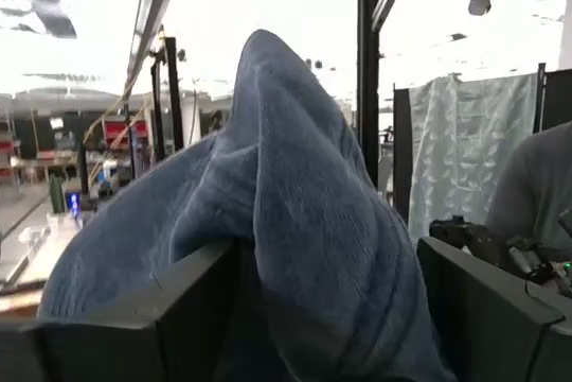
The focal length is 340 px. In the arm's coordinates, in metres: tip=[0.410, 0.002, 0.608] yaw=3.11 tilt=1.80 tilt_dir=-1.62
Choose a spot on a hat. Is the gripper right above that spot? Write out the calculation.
Hat: at (302, 213)
Going straight down, the gripper lands at: (335, 254)
Error right in the image ≈ -0.008 m
Error up in the image ≈ -0.019 m, ignoring height (the point only appears above the landing spot because of the viewpoint)
Image right, in the arm's axes = (cos(yaw), sin(yaw)) = (cos(3.11), sin(3.11)) = (-1.000, 0.032)
Image up, in the arm's axes = (-sin(yaw), cos(yaw)) = (-0.032, -1.000)
Move = error right × image right + error up × image up = -0.008 × (-1.000, 0.032) + (-0.019) × (-0.032, -1.000) = (0.009, 0.019) m
New position = tip + move = (0.410, 0.002) + (0.009, 0.019) = (0.419, 0.021) m
Distance to move = √(0.009² + 0.019²) = 0.021 m
Lined up (within 0.02 m)? 0.021 ≥ 0.02, so no
